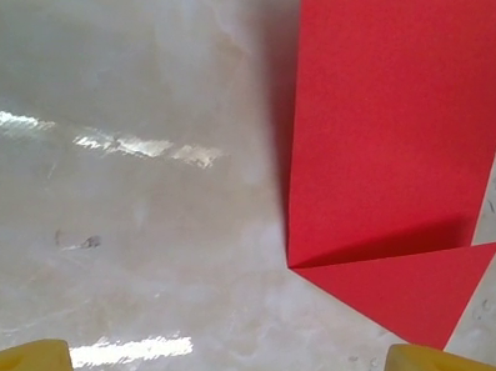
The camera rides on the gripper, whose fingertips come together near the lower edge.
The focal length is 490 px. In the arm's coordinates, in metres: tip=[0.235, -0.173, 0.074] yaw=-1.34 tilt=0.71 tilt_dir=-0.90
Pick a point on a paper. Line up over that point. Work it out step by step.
Paper: pixel (396, 120)
Spot straight below the gripper: (96, 274)
Gap right in the picture ≈ 0.094 m
Gap up in the picture ≈ 0.044 m
Picture right, in the arm's axes = (cos(yaw), sin(yaw)) = (cos(-1.34), sin(-1.34)) = (0.229, -0.973)
Picture up, in the arm's axes = (-sin(yaw), cos(yaw)) = (0.973, 0.229)
Move = gap right * picture right + gap up * picture up = 0.094 * (0.229, -0.973) + 0.044 * (0.973, 0.229) = (0.064, -0.081) m
Goal = tip + move = (0.235, -0.173) + (0.064, -0.081) = (0.299, -0.254) m
Distance to move = sqrt(0.064^2 + (-0.081)^2) = 0.103 m
Lined up to begin with (within 0.02 m)? 0.103 >= 0.02, so no
